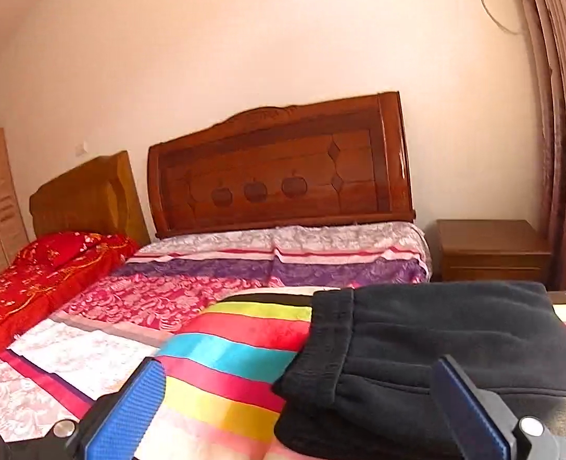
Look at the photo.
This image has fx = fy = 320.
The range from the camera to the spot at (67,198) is 2245 millimetres.
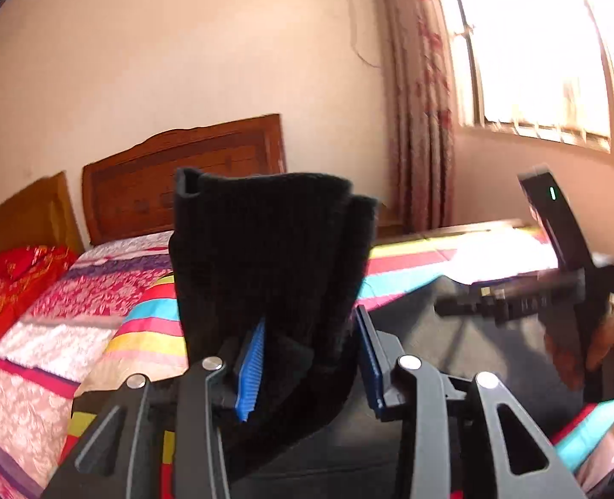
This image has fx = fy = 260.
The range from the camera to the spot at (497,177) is 866 millimetres.
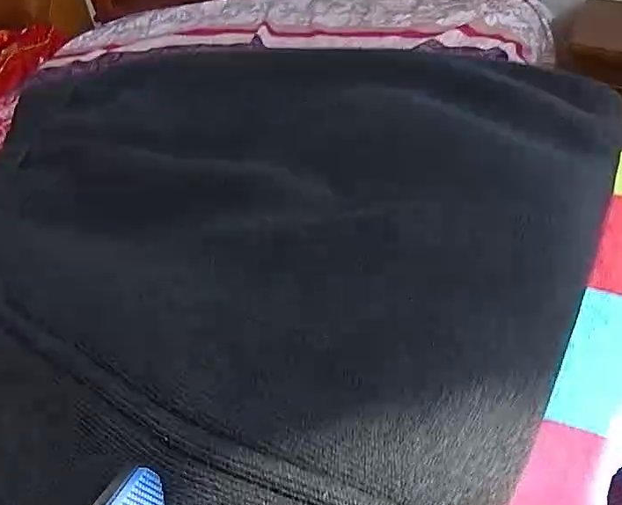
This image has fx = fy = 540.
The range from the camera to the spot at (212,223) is 169 millimetres.
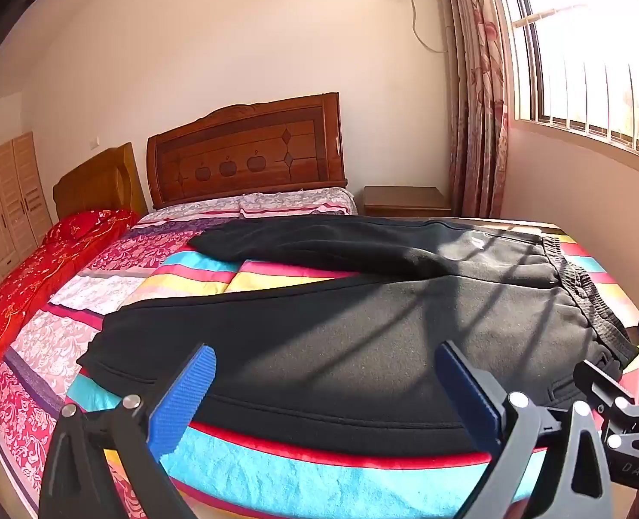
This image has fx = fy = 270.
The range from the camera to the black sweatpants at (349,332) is 313 millimetres.
